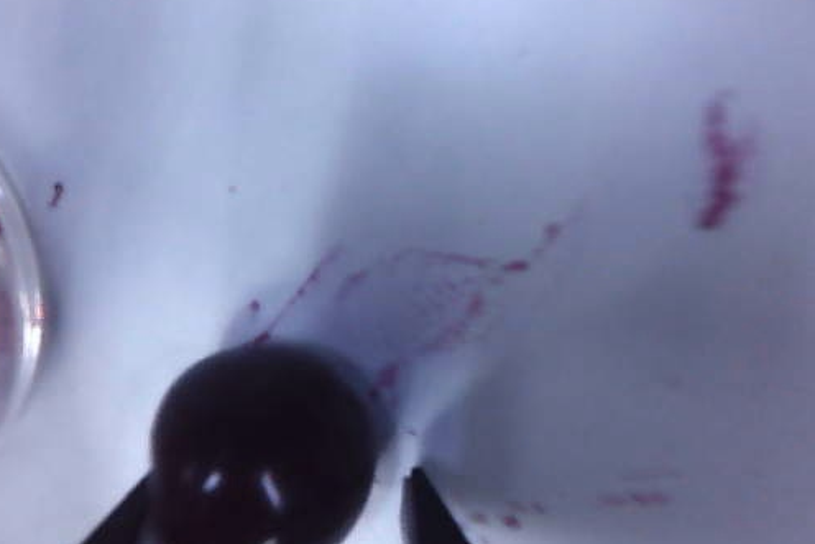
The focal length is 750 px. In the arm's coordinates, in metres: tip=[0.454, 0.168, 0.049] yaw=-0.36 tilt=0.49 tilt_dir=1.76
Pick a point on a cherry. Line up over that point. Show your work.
Cherry: at (262, 457)
Going straight down, the gripper lands at: (286, 474)
Gap right in the image ≈ 0.000 m
Gap up in the image ≈ 0.005 m
Image right, in the arm's axes = (cos(yaw), sin(yaw)) = (cos(-0.36), sin(-0.36)) = (0.936, -0.352)
Image up, in the arm's axes = (-sin(yaw), cos(yaw)) = (0.352, 0.936)
Move = gap right · image right + gap up · image up = 0.000 · (0.936, -0.352) + 0.005 · (0.352, 0.936) = (0.002, 0.005) m
Target = tip + move = (0.454, 0.168) + (0.002, 0.005) = (0.456, 0.173) m
Distance to move = √(0.002² + 0.005²) = 0.005 m
Lined up before the move (within 0.02 m)? 0.005 < 0.02, so yes
